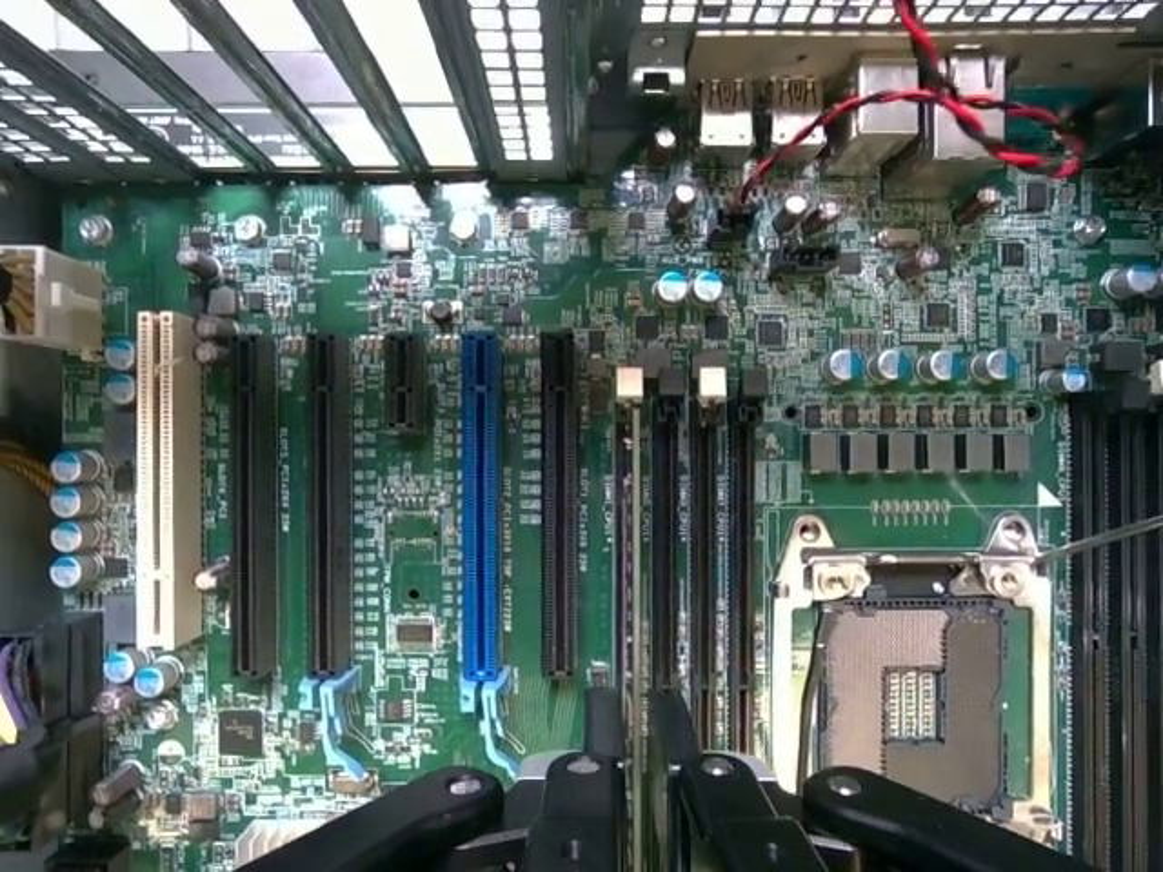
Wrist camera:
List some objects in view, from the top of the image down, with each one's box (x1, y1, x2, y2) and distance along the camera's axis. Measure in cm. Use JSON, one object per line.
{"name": "green motherboard", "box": [64, 171, 1158, 870], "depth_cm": 18.6}
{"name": "white expansion slot", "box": [136, 312, 202, 650], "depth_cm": 17.9}
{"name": "black expansion slot", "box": [540, 331, 580, 679], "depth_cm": 18.7}
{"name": "blue expansion slot", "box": [462, 332, 502, 683], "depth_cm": 18.7}
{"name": "black expansion slot", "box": [383, 332, 429, 434], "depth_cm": 18.5}
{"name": "black expansion slot", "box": [305, 334, 353, 676], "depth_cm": 18.9}
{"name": "black memory slot", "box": [229, 336, 280, 679], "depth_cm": 18.7}
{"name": "black expansion slot", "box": [651, 369, 685, 689], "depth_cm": 18.1}
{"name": "black memory slot", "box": [689, 400, 720, 747], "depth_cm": 18.7}
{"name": "black memory slot", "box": [727, 401, 761, 754], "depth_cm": 18.3}
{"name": "black expansion slot", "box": [1069, 401, 1163, 872], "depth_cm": 19.3}
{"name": "black memory slot", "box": [612, 407, 640, 676], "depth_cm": 19.3}

